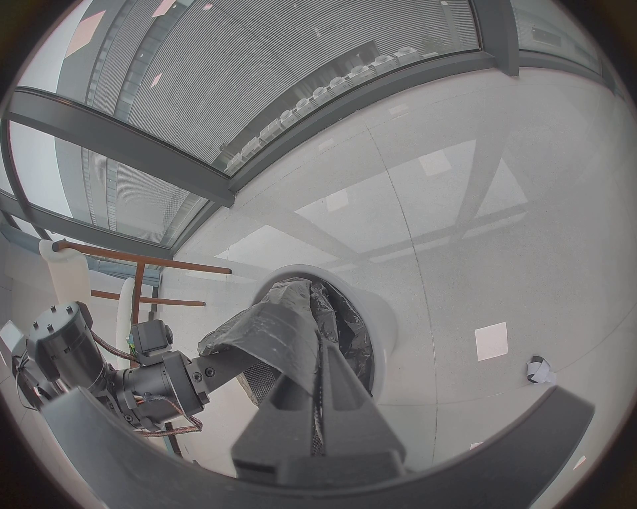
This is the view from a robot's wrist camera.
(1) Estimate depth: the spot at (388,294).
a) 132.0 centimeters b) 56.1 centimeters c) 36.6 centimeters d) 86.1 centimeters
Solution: c
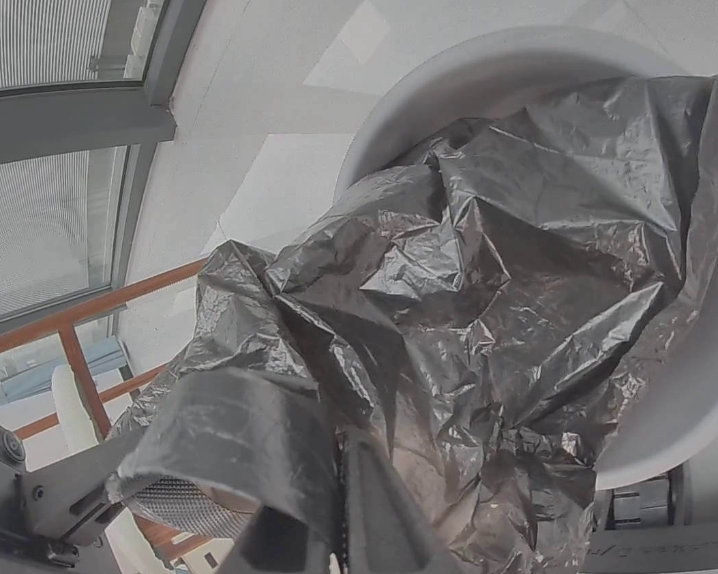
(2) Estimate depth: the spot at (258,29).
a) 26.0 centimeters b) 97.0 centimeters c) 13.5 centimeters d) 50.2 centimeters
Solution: d
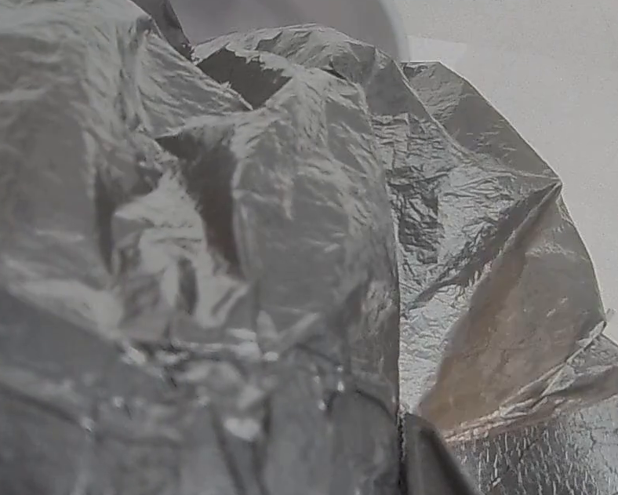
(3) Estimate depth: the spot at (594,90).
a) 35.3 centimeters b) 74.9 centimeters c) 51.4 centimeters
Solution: b
